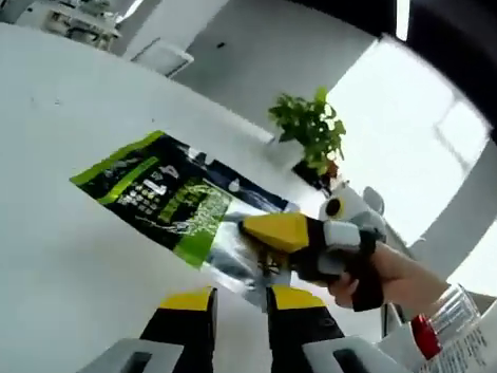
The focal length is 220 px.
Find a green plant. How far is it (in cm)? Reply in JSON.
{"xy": [310, 123], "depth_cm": 81.8}
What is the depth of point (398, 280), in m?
0.168
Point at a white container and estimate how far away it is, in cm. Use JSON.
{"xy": [285, 154], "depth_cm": 86.5}
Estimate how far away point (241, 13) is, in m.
2.302
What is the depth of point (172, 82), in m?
0.880
